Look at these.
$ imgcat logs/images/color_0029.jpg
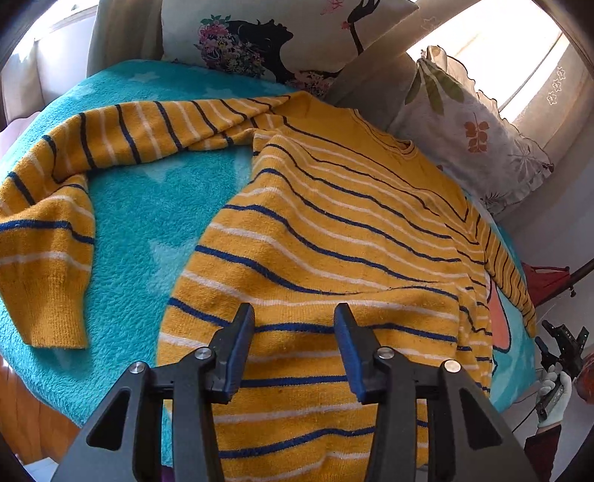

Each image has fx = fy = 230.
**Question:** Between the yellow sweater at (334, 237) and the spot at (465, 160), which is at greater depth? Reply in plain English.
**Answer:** My answer is the spot at (465, 160).

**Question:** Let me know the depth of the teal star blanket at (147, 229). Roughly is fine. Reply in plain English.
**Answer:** It's about 14 centimeters away.

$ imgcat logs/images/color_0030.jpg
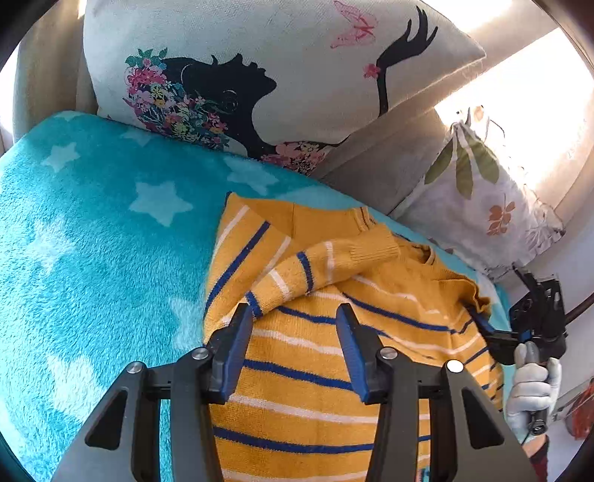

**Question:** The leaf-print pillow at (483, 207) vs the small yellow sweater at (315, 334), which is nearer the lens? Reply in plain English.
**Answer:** The small yellow sweater is closer.

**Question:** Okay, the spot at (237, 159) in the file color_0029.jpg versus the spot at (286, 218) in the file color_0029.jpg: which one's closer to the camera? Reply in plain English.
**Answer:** It's the spot at (286, 218) in the file color_0029.jpg.

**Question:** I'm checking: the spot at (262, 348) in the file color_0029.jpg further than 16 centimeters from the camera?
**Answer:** no

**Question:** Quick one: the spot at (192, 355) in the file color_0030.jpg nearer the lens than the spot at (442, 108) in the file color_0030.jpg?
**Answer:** yes

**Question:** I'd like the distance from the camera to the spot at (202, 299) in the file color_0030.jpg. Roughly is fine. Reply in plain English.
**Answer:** I'd estimate 15 centimeters.

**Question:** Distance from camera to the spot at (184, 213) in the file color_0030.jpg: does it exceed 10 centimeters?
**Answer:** yes

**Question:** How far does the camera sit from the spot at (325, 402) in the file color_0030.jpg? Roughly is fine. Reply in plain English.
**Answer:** About 11 centimeters.

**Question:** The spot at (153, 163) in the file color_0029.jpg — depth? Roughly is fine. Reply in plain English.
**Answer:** That's 17 centimeters.

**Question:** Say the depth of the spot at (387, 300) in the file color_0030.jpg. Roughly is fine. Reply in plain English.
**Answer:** Around 19 centimeters.

